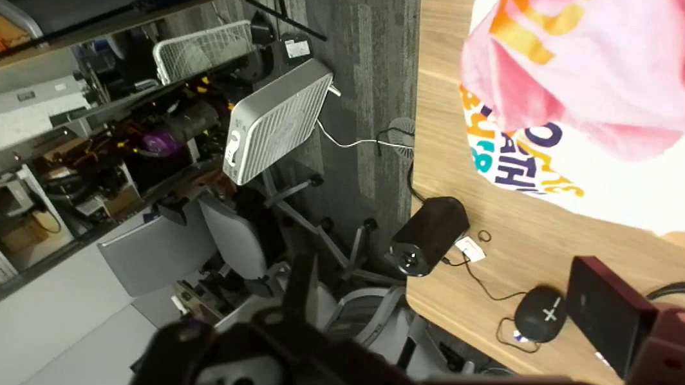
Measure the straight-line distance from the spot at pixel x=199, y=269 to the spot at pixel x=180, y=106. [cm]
around 106.2 centimeters
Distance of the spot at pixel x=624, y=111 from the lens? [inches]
around 14.3 inches
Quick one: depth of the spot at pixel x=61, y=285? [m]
around 3.344 meters
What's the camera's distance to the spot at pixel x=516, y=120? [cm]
around 43.3 centimeters
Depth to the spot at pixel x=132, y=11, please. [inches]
around 70.6 inches
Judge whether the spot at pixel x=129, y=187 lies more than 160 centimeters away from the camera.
yes
